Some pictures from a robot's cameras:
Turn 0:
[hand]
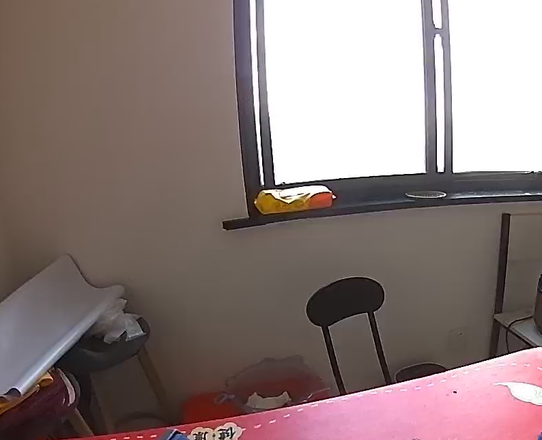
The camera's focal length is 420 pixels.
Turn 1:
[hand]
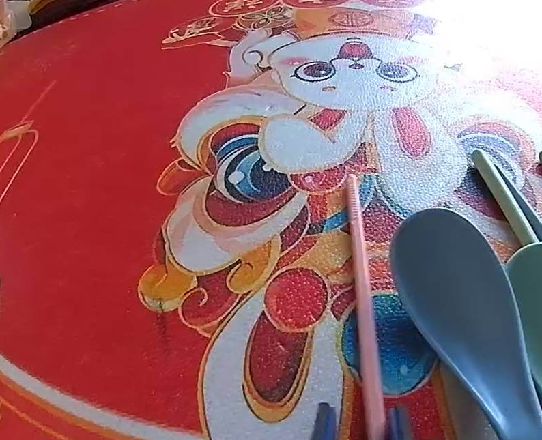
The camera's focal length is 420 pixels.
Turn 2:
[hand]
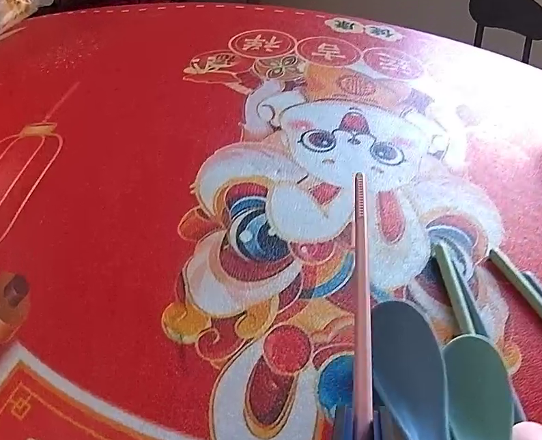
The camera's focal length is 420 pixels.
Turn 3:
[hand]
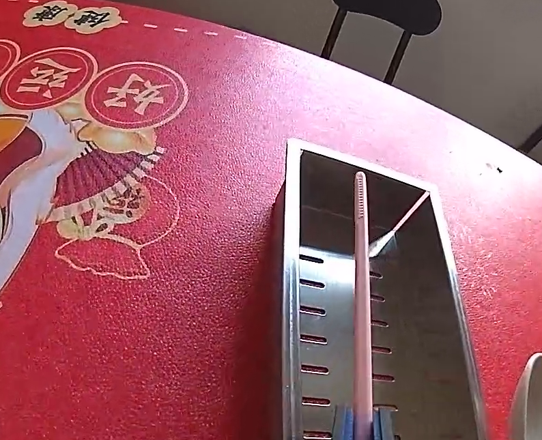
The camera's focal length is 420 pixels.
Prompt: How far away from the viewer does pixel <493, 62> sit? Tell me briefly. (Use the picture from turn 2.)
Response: The camera depth at pixel <493, 62> is 1.6 feet.

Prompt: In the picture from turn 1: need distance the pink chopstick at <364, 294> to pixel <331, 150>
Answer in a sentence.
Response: The distance of the pink chopstick at <364, 294> from pixel <331, 150> is about 0.3 feet.

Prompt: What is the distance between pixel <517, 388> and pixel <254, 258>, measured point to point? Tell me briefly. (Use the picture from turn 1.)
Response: The 3D distance between pixel <517, 388> and pixel <254, 258> comes to 0.4 feet.

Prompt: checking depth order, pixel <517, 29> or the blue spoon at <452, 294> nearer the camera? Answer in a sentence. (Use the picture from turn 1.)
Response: In the comparison between pixel <517, 29> and the blue spoon at <452, 294>, the closer to the camera is the blue spoon at <452, 294>.

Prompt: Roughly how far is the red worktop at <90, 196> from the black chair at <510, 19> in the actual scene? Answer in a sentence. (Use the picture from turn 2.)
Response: As the crow flies, the red worktop at <90, 196> to the black chair at <510, 19> is 3.4 feet.

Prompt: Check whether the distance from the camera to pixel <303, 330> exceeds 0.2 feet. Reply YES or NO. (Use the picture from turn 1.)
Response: YES

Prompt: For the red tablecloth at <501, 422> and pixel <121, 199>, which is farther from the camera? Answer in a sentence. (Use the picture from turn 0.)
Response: Looking at the red tablecloth at <501, 422> and pixel <121, 199>, the one further back is pixel <121, 199>.

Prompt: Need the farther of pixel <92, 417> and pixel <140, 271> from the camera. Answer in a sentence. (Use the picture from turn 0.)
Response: Comparing how far pixel <92, 417> and pixel <140, 271> are from the camera, the farther is pixel <140, 271>.

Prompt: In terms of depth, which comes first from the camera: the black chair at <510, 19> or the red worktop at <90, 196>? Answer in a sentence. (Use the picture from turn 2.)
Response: Looking at the black chair at <510, 19> and the red worktop at <90, 196>, the camera sits closer to the red worktop.

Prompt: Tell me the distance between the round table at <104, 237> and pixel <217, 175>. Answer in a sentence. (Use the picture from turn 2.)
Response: The straight-line distance between the round table at <104, 237> and pixel <217, 175> is 0.3 feet.

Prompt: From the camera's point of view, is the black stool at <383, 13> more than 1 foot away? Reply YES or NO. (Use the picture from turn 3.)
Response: YES

